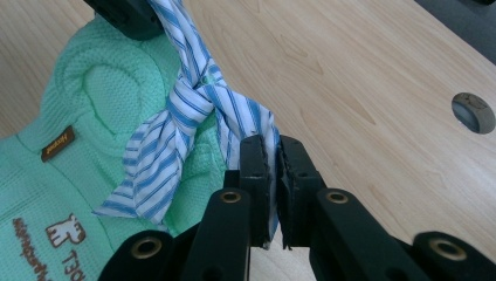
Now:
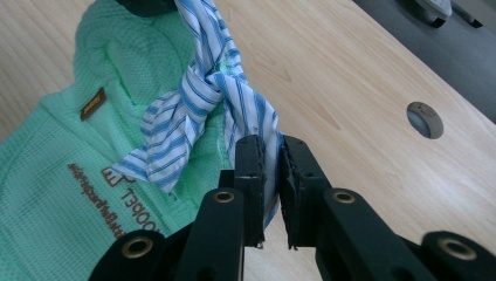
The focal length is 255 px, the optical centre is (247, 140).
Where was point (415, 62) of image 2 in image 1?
[464, 48]
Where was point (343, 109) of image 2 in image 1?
[379, 102]
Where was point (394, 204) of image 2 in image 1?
[435, 205]
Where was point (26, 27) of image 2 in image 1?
[66, 29]
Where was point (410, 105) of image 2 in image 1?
[455, 97]
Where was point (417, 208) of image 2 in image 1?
[461, 210]
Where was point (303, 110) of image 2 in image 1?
[336, 104]
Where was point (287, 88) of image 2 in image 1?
[318, 81]
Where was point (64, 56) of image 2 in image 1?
hidden
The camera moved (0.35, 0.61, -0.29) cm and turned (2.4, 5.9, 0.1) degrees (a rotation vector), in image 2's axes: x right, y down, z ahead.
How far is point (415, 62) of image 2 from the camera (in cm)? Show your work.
Match in image 1: (464, 48)
Lens distortion: small
Corrected for the turn = (464, 48) rotated by (-2.4, -5.9, -0.1) degrees = (420, 66)
Parallax in x = 420 − 415 = 5 px, too small to triangulate
Depth by eye ≈ 33.1 cm
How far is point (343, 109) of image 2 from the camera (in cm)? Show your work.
Match in image 1: (379, 102)
Lens distortion: small
Corrected for the turn = (379, 102) rotated by (-2.4, -5.9, -0.1) degrees = (347, 114)
Parallax in y = 114 − 109 = 5 px, too small to triangulate
Depth by eye ≈ 27.0 cm
